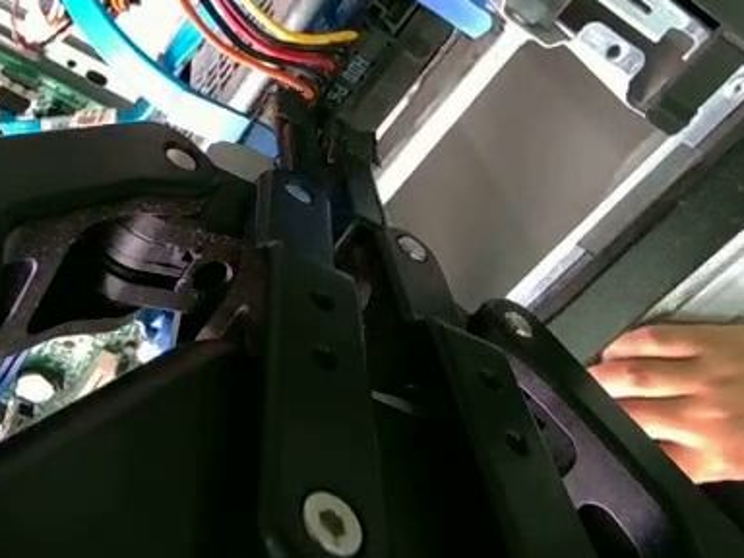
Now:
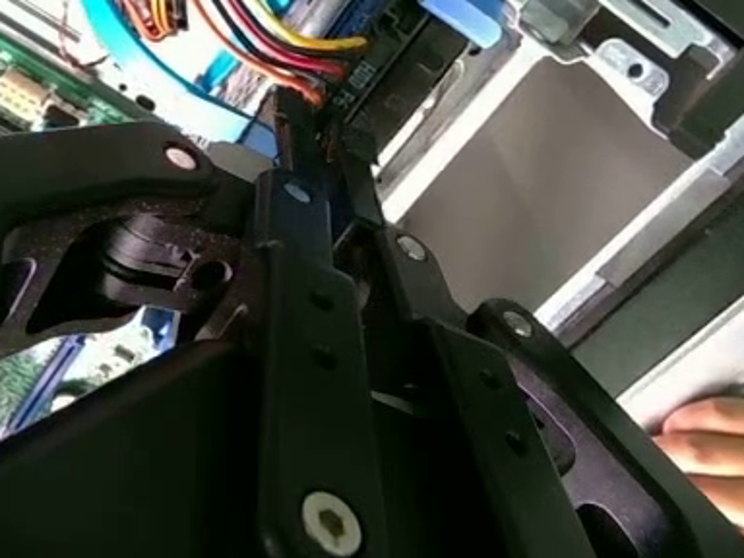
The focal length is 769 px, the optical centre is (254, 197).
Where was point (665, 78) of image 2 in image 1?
[641, 58]
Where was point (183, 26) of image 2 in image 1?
[136, 2]
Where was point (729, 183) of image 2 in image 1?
[700, 154]
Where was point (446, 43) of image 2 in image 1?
[433, 31]
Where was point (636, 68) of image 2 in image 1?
[614, 49]
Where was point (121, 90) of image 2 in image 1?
[70, 66]
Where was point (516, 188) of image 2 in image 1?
[477, 151]
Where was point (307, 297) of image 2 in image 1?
on the gripper
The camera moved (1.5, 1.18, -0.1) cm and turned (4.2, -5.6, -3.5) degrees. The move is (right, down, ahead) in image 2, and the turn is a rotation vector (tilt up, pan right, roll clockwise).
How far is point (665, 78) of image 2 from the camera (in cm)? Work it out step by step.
Same point in image 1: (641, 58)
Lens distortion: small
Without the rotation = (641, 58) rotated by (-4.2, 5.6, 3.5) degrees = (743, 137)
Shift in x = 743 − 665 = 78 px
Pixels from centre = 743 − 254 = 489 px
Depth = (focal length × move right − pixels from centre × move ahead) ÷ shift = (769 × 1.5 − 489 × (-0.1)) ÷ 78 = (1153.5 − (-48.9)) ÷ 78 = 1202.4 ÷ 78 = 15.4 cm
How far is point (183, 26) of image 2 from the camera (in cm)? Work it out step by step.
Same point in image 1: (136, 2)
Lens distortion: small
Without the rotation = (136, 2) rotated by (-4.2, 5.6, 3.5) degrees = (223, 58)
Shift in x = 223 − 183 = 40 px
Pixels from centre = 223 − 254 = -31 px
Depth = (focal length × move right − pixels from centre × move ahead) ÷ shift = (769 × 1.5 − (-31) × (-0.1)) ÷ 40 = (1153.5 − 3.1) ÷ 40 = 1150.4 ÷ 40 = 28.8 cm
